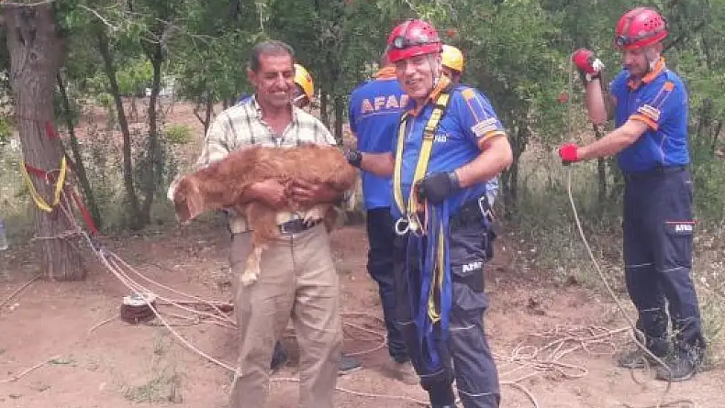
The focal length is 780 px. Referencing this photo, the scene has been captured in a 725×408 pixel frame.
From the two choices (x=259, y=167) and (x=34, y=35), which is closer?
(x=259, y=167)

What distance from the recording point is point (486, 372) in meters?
3.47

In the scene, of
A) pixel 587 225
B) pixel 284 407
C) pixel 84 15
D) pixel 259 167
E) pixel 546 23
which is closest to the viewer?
pixel 259 167

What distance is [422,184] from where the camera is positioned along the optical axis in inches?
131

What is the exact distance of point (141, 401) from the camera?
14.6 feet

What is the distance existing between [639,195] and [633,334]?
1012 mm

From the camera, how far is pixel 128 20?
16.5ft

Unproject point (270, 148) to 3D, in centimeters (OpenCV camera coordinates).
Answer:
(-42, -25, 356)

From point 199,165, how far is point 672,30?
5.40m

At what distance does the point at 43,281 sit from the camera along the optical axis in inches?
239

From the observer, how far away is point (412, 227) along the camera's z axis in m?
3.46

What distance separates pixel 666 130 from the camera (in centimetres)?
446

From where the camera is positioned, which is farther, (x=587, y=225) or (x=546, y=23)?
(x=587, y=225)

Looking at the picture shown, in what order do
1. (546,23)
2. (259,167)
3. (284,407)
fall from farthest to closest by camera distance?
(546,23)
(284,407)
(259,167)

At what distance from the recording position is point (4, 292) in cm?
596

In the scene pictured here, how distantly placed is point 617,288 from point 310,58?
3.43 m

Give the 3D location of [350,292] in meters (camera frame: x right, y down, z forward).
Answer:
(-0.09, 0.70, 6.22)

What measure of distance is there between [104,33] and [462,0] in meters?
3.04

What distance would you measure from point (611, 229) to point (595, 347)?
110 inches

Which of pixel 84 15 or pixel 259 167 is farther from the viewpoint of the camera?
pixel 84 15

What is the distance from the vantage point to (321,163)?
11.8 ft

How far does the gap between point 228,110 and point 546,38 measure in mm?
3776

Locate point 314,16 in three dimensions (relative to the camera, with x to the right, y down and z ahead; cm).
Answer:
(-42, -166, 687)
